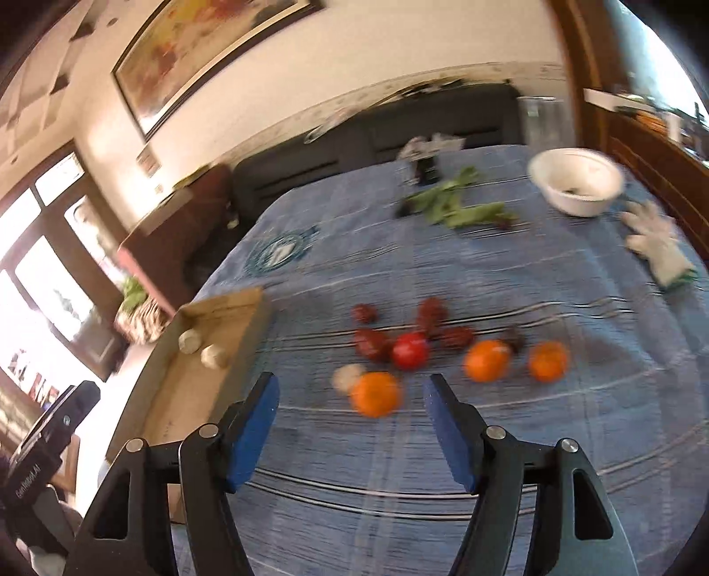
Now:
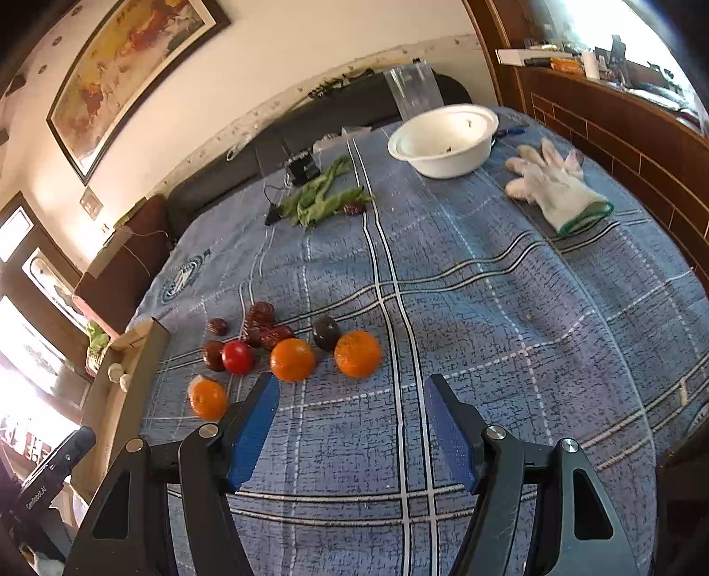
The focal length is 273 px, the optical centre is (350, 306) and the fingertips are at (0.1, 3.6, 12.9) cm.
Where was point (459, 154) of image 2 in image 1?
[597, 201]
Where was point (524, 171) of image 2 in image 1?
[641, 229]
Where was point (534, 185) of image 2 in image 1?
[650, 244]
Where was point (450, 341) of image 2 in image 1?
[609, 359]
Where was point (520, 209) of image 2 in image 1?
[637, 261]
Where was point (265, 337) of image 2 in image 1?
[447, 334]
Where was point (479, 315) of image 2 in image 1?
[623, 342]
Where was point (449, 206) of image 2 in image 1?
[587, 245]
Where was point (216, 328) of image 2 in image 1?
[365, 315]
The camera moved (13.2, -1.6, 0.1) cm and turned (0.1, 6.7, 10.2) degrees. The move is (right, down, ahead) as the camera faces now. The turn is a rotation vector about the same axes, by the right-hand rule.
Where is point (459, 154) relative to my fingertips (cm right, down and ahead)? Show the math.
In image 1: (597, 201)
Lens distortion: too large to triangulate
Depth by eye: about 24.1 cm
Right of the camera: about 11.6 cm
Down from the camera: about -16.2 cm
Offset = (right, down, depth) - fingertips = (11.6, -16.2, 24.1) - (0.1, 3.6, 12.9) = (11.5, -19.8, 11.2) cm
Would closing now pinch that exact spot? no
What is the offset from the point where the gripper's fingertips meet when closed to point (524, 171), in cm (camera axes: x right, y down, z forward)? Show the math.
In image 1: (641, 229)
Lens distortion: too large to triangulate
Depth by eye: about 21.1 cm
Right of the camera: about 17.8 cm
Down from the camera: about -13.8 cm
Offset = (right, down, depth) - fingertips = (17.8, -13.8, 21.1) - (0.1, 3.6, 12.9) = (17.7, -17.4, 8.2) cm
Would closing now pinch that exact spot? no
